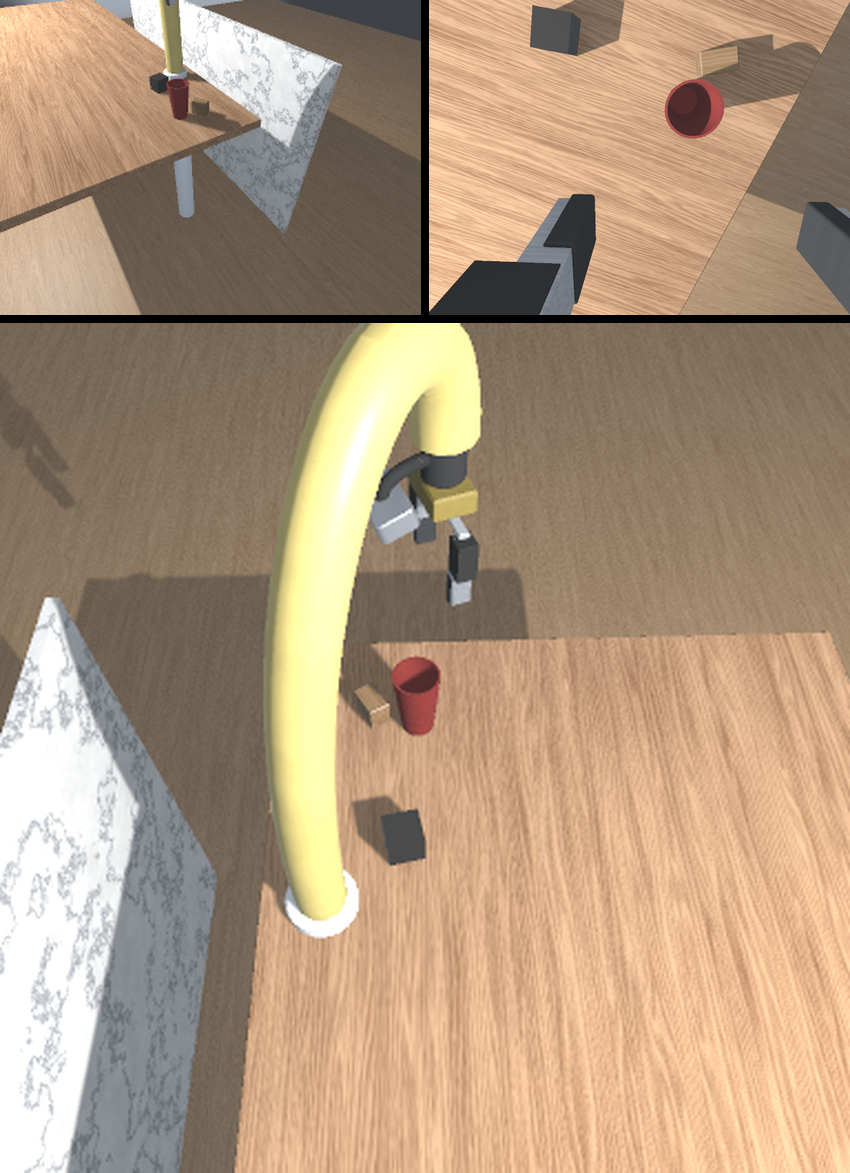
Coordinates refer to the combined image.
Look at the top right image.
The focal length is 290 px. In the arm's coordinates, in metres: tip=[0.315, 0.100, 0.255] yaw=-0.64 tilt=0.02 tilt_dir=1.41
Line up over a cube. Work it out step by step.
Cube: at (554, 30)
Spot straight below the gripper: (663, 115)
Offset right in the picture ≈ -0.141 m
Offset up in the picture ≈ 0.107 m
Picture right, in the arm's axes = (cos(yaw), sin(yaw)) = (cos(-0.64), sin(-0.64)) = (0.802, -0.597)
Picture up, in the arm's axes = (-sin(yaw), cos(yaw)) = (0.597, 0.802)
Move = offset right · picture right + offset up · picture up = -0.141 · (0.802, -0.597) + 0.107 · (0.597, 0.802) = (-0.049, 0.170) m
Target = tip + move = (0.315, 0.100) + (-0.049, 0.170) = (0.266, 0.270) m
Distance to move = √((-0.049)² + 0.170²) = 0.177 m
Lined up before the move (within 0.02 m)? 0.177 ≥ 0.02, so no
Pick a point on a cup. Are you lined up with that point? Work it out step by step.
Cup: at (694, 108)
Spot straight below the gripper: (663, 115)
Offset right in the picture ≈ 0.045 m
Offset up in the picture ≈ 0.011 m
Picture right, in the arm's axes = (cos(yaw), sin(yaw)) = (cos(-0.64), sin(-0.64)) = (0.802, -0.597)
Picture up, in the arm's axes = (-sin(yaw), cos(yaw)) = (0.597, 0.802)
Move = offset right · picture right + offset up · picture up = 0.045 · (0.802, -0.597) + 0.011 · (0.597, 0.802) = (0.043, -0.018) m
Target = tip + move = (0.315, 0.100) + (0.043, -0.018) = (0.358, 0.082) m
Distance to move = √(0.043² + (-0.018)²) = 0.047 m
Lined up (within 0.02 m)? 0.047 ≥ 0.02, so no
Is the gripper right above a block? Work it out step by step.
Block: at (717, 60)
Spot straight below the gripper: (663, 115)
Offset right in the picture ≈ 0.063 m
Offset up in the picture ≈ 0.076 m
Picture right, in the arm's axes = (cos(yaw), sin(yaw)) = (cos(-0.64), sin(-0.64)) = (0.802, -0.597)
Picture up, in the arm's axes = (-sin(yaw), cos(yaw)) = (0.597, 0.802)
Move = offset right · picture right + offset up · picture up = 0.063 · (0.802, -0.597) + 0.076 · (0.597, 0.802) = (0.096, 0.023) m
Target = tip + move = (0.315, 0.100) + (0.096, 0.023) = (0.411, 0.123) m
Distance to move = √(0.096² + 0.023²) = 0.099 m
Lined up (within 0.02 m)? 0.099 ≥ 0.02, so no
